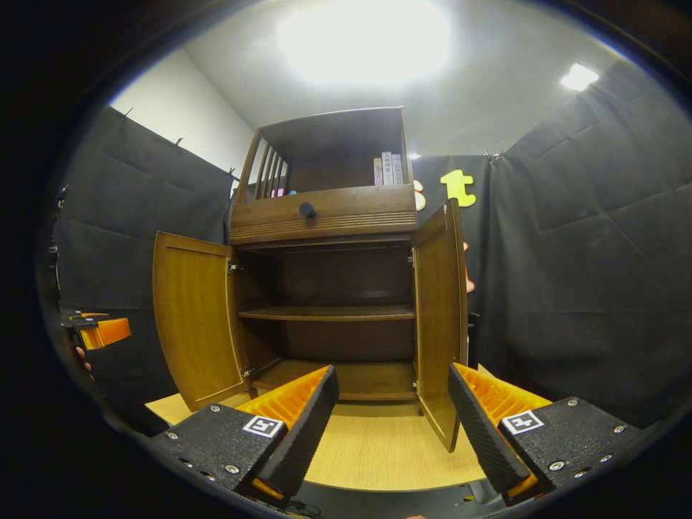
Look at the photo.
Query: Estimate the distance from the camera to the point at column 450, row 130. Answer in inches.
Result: Approx. 55.7 inches
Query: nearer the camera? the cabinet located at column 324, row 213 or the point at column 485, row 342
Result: The cabinet located at column 324, row 213
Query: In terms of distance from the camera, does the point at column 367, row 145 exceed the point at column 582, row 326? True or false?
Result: True
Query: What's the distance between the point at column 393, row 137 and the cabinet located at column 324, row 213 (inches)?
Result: Approx. 21.4 inches
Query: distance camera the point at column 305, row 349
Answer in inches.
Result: Approx. 34.9 inches
